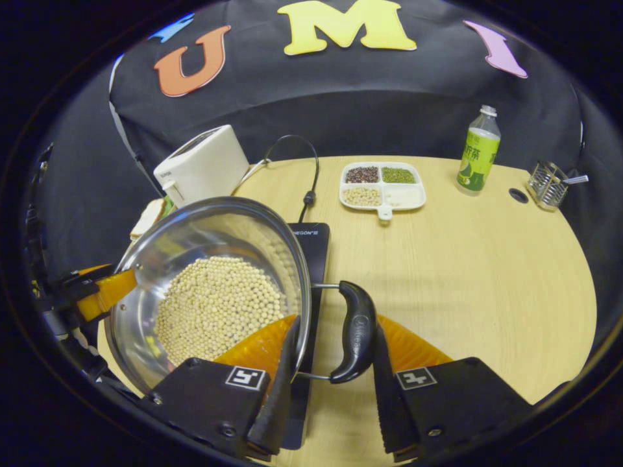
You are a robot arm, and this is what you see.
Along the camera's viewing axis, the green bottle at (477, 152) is 10.0 inches out.
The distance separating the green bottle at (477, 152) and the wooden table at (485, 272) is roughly 9.4 inches.
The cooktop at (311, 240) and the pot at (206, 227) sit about 5.4 inches from each other.
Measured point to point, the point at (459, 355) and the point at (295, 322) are 8.3 inches apart.
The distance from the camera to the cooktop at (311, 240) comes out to 10.4 inches.
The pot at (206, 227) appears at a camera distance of 9.5 inches.
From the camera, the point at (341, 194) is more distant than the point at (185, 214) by 5.8 inches.
